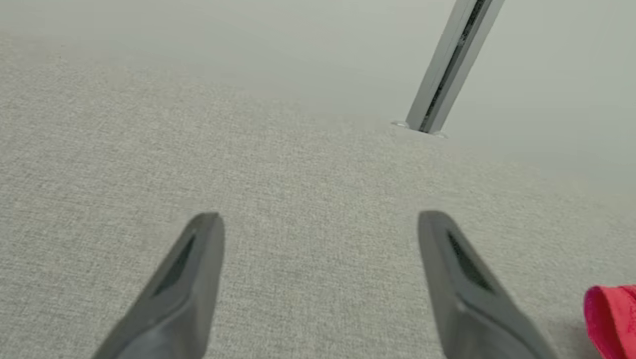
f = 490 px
Checking: how far is the surface at (406, 192) from my camera right now, in cm? Reply in plain English.
The range from the camera to the surface at (406, 192) is 35.3 cm.
At what distance from the camera does the surface at (318, 204) appear, in cm? Reply in plain English.
The surface at (318, 204) lies at roughly 30.9 cm from the camera.
If I'm looking through this camera, how far away is the surface at (27, 125), in cm? Reply in plain English.
The camera is separated from the surface at (27, 125) by 30.2 cm.
I need the actual distance from the surface at (406, 192) to the surface at (288, 343), not the on-screen one. Measure in cm. Reply in plain English.
The segment joining the surface at (406, 192) and the surface at (288, 343) has a length of 17.1 cm.
How far does the surface at (158, 166) lie from the point of view of this shot, in cm? Reply in plain English.
Relative to the camera, the surface at (158, 166) sits at a depth of 29.8 cm.
Of the two, the surface at (288, 343) and the surface at (538, 100), which one is farther back? Reply in plain English.
Ranking the surface at (288, 343) and the surface at (538, 100) by depth, the farther comes out as the surface at (538, 100).
Where along the depth axis is the surface at (622, 167), counting from the camera, in cm? Reply in plain English.
The range from the camera to the surface at (622, 167) is 90.2 cm.
